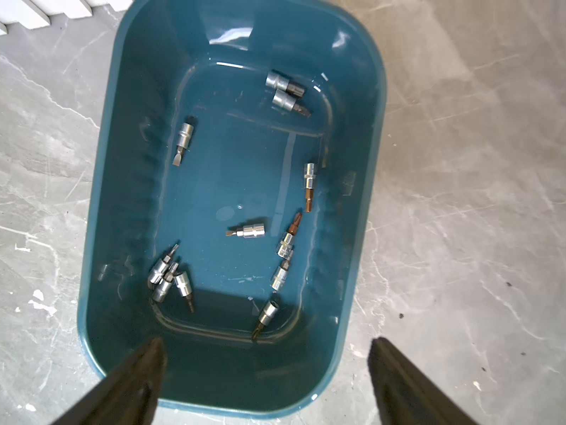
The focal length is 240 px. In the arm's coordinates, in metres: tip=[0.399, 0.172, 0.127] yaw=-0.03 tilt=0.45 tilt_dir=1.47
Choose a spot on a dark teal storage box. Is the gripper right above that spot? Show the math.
Dark teal storage box: at (195, 55)
Spot straight below the gripper: (258, 272)
Gap right in the picture ~ -0.052 m
Gap up in the picture ~ 0.165 m
Picture right, in the arm's axes = (cos(yaw), sin(yaw)) = (cos(-0.03), sin(-0.03)) = (1.000, -0.030)
Picture up, in the arm's axes = (-sin(yaw), cos(yaw)) = (0.030, 1.000)
Move = gap right * picture right + gap up * picture up = -0.052 * (1.000, -0.030) + 0.165 * (0.030, 1.000) = (-0.047, 0.167) m
Goal = tip + move = (0.399, 0.172) + (-0.047, 0.167) = (0.352, 0.339) m
Length of the move = sqrt((-0.047)**2 + 0.167**2) = 0.173 m
Lined up (within 0.02 m)? 0.173 >= 0.02, so no
